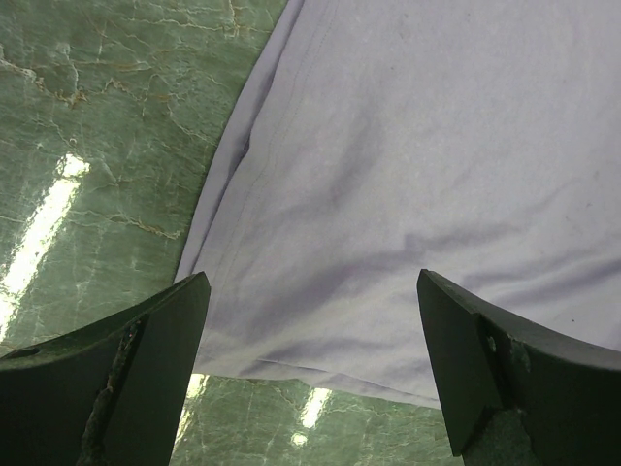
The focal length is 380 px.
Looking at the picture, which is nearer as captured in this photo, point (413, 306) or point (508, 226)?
point (413, 306)

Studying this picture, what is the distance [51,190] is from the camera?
17.9 centimetres

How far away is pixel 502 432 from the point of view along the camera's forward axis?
0.082 meters

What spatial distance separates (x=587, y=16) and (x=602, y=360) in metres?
0.398

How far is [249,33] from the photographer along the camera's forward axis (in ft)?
0.691

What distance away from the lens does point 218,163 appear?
0.211 metres

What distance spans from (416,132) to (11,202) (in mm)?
239

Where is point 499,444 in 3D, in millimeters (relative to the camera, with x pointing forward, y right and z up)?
(84, 41, -47)

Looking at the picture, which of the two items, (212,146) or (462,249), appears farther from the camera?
(462,249)

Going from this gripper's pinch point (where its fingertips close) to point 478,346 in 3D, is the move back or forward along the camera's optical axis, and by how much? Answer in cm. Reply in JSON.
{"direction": "back", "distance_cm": 5.6}

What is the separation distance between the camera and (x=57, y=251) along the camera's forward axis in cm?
18.4

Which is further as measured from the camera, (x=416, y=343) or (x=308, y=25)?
(x=416, y=343)

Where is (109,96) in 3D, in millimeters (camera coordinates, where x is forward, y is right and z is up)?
(185, -101, 68)

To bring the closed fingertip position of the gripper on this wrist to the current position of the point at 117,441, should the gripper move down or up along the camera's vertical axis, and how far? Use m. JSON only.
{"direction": "down", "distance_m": 0.027}

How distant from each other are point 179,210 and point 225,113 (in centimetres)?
5.9

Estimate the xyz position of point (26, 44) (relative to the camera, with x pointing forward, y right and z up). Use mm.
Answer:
(169, -130, 85)

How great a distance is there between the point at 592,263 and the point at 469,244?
0.602 feet

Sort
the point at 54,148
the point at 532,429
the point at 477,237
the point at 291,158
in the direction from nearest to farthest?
the point at 532,429
the point at 54,148
the point at 291,158
the point at 477,237

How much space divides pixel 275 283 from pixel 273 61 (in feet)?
0.429

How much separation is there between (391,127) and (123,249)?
182 mm

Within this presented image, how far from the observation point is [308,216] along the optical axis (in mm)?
239

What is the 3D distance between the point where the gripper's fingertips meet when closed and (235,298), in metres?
0.089

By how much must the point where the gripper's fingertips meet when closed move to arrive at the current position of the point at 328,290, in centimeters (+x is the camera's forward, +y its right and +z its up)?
(10.0, 1.0, -1.8)

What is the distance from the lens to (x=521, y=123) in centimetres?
31.4

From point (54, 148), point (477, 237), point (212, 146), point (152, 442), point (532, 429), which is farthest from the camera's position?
point (477, 237)

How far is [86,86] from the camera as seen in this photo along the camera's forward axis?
0.180 metres

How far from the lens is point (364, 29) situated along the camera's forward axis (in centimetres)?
24.1
